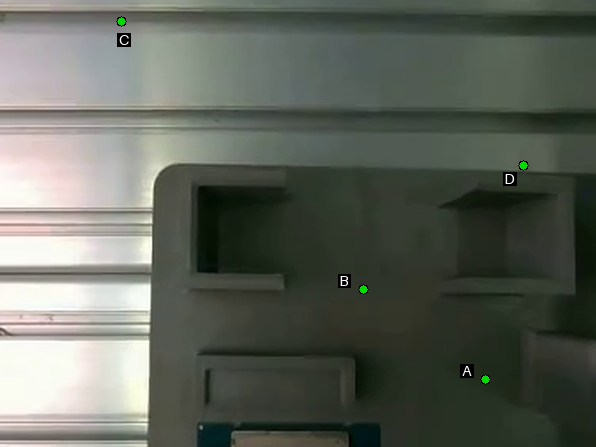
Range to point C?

approximately 24.7 centimetres

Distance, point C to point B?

approximately 14.1 centimetres

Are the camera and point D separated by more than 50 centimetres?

no

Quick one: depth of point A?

approximately 23.9 centimetres

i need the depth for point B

approximately 23.8 centimetres

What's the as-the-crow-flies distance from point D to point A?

approximately 8.5 centimetres

